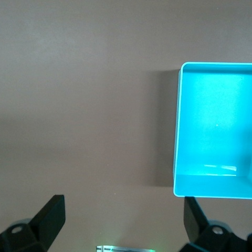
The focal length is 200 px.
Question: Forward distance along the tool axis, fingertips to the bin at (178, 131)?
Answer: 30.1 cm.

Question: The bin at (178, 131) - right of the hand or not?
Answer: Yes

